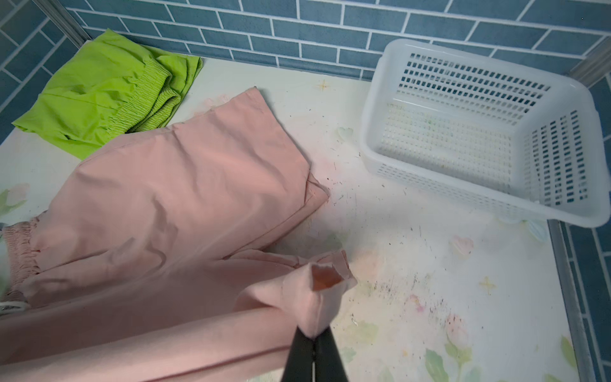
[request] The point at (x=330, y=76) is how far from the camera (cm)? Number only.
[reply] 52.7
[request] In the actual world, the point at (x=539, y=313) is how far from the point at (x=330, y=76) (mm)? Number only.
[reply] 575
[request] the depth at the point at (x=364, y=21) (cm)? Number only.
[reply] 43.8
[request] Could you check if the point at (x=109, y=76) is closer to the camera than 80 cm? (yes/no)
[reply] yes
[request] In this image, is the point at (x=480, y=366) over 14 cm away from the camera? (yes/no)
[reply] yes
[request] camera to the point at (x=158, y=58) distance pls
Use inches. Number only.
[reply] 19.2
